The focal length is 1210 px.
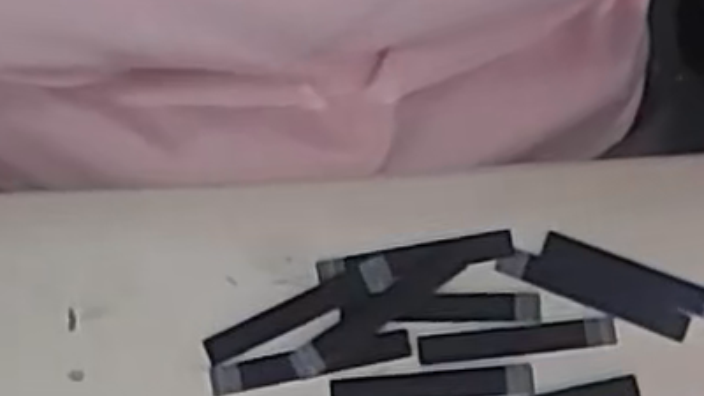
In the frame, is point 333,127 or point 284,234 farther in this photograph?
point 333,127

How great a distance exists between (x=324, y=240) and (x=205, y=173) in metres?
0.096

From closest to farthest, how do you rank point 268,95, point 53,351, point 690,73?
point 53,351, point 268,95, point 690,73

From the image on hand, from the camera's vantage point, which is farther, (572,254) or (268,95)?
(268,95)

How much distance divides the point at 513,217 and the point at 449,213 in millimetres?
20

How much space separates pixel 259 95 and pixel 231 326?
95 mm

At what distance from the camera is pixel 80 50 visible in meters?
0.350

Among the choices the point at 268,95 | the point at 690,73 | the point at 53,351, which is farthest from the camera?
the point at 690,73

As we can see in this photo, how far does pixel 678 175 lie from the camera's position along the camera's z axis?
38.7 centimetres

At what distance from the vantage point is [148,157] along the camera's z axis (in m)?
0.458

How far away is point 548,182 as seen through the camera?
0.383 meters

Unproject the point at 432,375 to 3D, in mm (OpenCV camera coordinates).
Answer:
(24, 54, 364)

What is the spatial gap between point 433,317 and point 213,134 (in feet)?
0.409

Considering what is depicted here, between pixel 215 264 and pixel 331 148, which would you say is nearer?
pixel 215 264

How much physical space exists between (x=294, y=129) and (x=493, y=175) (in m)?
0.087

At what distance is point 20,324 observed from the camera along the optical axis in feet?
1.219

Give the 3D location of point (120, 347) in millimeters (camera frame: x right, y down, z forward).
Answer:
(-70, 45, 368)

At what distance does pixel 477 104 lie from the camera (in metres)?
0.467

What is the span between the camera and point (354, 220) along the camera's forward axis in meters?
0.379

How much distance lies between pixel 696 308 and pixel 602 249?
0.111ft

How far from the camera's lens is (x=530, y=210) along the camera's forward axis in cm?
37.9

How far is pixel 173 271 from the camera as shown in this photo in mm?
375

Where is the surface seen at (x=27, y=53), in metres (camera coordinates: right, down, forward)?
(-0.092, -0.041, 0.345)
